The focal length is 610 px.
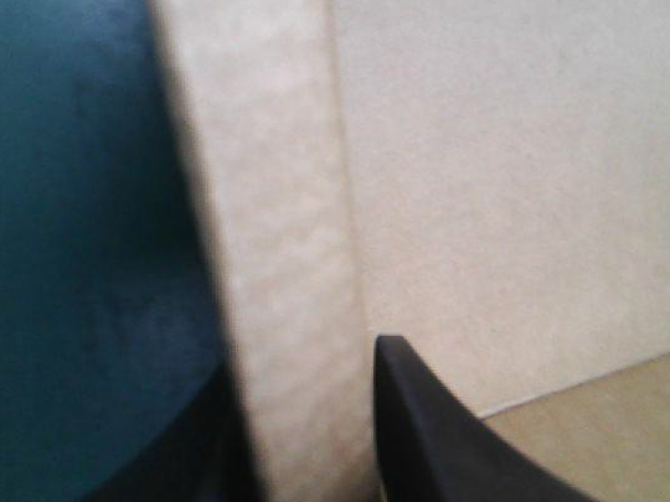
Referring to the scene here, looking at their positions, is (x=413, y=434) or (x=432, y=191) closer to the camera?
(x=413, y=434)

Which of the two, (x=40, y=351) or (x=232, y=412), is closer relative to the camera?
(x=232, y=412)

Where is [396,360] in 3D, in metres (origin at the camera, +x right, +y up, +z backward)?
(0.010, -0.018, -0.105)

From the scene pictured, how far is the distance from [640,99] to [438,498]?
0.157m

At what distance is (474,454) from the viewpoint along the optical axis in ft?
0.258

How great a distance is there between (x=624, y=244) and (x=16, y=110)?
17.8 cm

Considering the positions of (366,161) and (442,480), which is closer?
(442,480)

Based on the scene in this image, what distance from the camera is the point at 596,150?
0.602 ft

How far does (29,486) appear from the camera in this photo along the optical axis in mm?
173

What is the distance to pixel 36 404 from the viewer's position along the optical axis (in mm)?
167

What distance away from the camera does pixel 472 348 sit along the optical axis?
0.189 meters

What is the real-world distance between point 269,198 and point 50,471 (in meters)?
0.149

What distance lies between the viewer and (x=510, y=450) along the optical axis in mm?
80

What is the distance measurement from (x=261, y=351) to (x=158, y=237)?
103 millimetres

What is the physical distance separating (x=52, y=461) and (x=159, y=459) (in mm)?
116

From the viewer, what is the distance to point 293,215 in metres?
0.065

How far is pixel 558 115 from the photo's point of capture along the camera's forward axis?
17.5 centimetres

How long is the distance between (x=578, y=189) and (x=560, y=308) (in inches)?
1.49

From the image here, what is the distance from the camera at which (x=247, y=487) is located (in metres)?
0.095

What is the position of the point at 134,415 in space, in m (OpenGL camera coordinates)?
(-0.057, -0.047, -0.177)

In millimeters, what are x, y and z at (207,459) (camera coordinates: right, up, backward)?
(-16, -26, -78)
